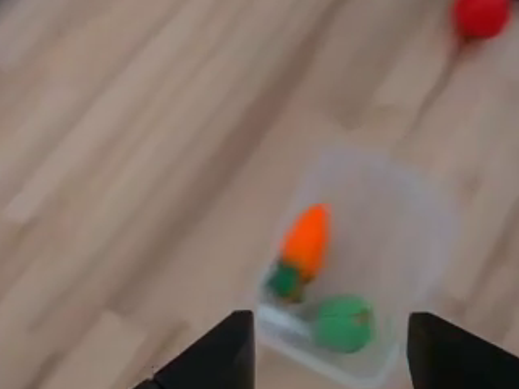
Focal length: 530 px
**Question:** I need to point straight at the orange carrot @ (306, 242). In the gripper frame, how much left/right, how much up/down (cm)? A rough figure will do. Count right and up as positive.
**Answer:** 1, -9

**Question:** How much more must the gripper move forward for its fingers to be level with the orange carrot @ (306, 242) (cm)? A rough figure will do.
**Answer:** 32

